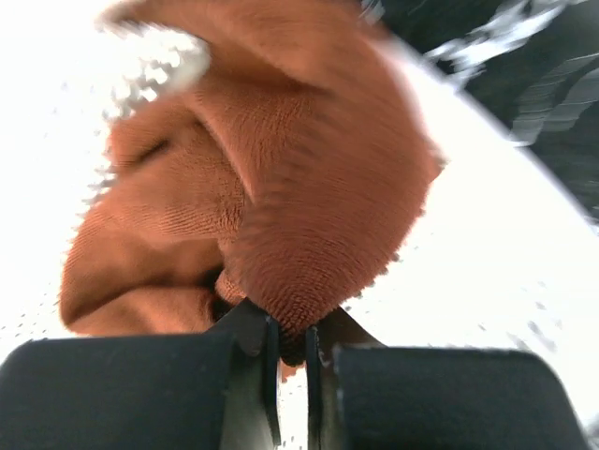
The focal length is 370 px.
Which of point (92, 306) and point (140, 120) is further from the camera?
point (92, 306)

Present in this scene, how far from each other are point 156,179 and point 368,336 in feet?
0.385

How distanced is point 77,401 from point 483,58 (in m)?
0.186

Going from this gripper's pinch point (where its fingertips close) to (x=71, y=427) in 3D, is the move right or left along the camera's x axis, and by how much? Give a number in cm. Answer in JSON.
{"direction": "left", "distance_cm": 1.7}

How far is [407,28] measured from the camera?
0.159 meters

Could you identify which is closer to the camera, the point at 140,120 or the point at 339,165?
the point at 339,165

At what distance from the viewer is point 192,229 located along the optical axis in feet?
0.503

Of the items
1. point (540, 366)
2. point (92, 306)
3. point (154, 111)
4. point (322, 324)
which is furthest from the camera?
point (92, 306)

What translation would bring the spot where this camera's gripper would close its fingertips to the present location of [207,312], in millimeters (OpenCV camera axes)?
(-42, 20, 20)

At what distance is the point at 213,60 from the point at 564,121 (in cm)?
15.9

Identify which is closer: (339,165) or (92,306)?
(339,165)

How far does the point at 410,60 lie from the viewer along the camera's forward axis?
162mm

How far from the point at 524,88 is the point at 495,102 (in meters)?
0.013

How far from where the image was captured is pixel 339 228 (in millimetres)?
117

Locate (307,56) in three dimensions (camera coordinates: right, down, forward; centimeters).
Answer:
(0.2, -6.3, 13.3)

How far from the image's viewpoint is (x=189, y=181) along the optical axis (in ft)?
0.497

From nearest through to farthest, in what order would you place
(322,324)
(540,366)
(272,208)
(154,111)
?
(540,366) < (322,324) < (272,208) < (154,111)

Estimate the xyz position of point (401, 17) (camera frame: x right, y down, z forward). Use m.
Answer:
(0.044, -0.092, 0.157)

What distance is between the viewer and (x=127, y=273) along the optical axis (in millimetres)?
184

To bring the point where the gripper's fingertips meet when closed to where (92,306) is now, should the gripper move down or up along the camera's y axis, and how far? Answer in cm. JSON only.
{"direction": "down", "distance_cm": 2.1}

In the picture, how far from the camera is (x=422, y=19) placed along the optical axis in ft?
0.514

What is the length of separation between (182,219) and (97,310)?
0.258ft

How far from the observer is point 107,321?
18.5 centimetres

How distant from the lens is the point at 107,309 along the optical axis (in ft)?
0.613

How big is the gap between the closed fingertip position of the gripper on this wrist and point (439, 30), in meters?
0.123

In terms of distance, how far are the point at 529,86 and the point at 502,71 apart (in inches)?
0.56

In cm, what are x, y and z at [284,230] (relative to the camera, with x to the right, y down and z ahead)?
(-0.5, 0.1, 11.4)
